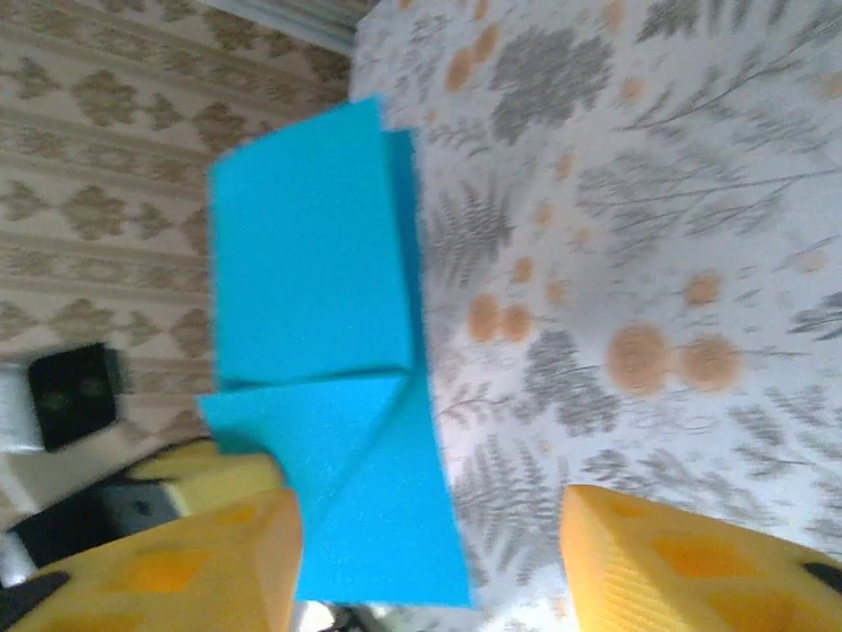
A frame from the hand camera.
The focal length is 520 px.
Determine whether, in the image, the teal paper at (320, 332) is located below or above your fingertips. above
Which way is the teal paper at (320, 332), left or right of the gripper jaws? left
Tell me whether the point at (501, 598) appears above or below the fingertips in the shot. below
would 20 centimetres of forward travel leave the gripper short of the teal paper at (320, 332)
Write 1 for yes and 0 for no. 0
